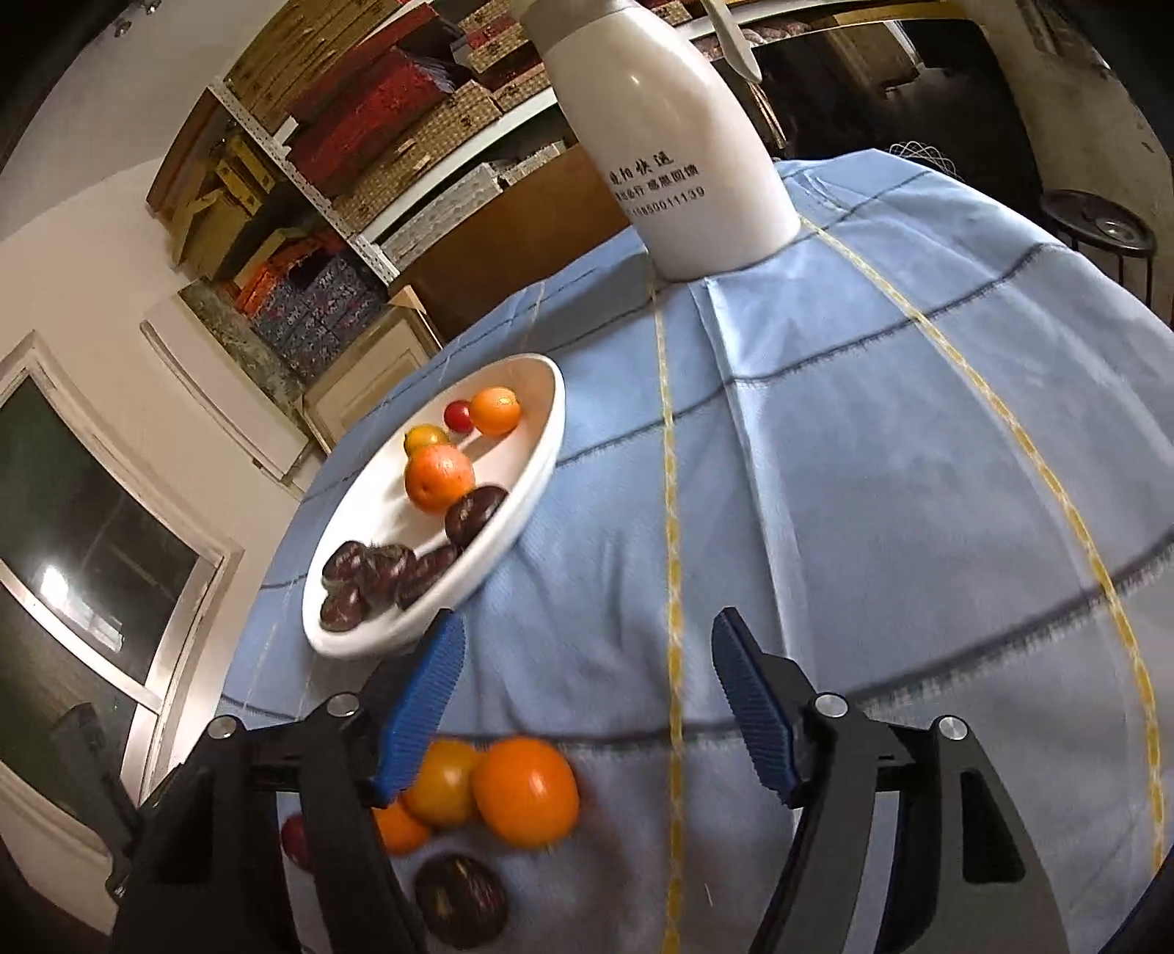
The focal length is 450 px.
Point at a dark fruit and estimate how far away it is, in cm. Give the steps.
Location: (467, 518)
Edges: (449, 538), (493, 484)
Span in pixels = sqrt((493 - 449)**2 + (538 - 484)**2) = 70 px
Actual span ~ 3.9 cm
Depth = focal length * actual span / span in pixels = 450 * 3.9 / 70 = 25.1 cm
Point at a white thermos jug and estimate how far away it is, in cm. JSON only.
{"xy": [662, 127], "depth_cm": 23.9}
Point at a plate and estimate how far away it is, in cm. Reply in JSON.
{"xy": [376, 511], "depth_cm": 37.4}
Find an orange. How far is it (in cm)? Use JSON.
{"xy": [523, 787], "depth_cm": 12.3}
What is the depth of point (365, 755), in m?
0.066
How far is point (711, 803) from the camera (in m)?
0.113
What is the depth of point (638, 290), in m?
0.381
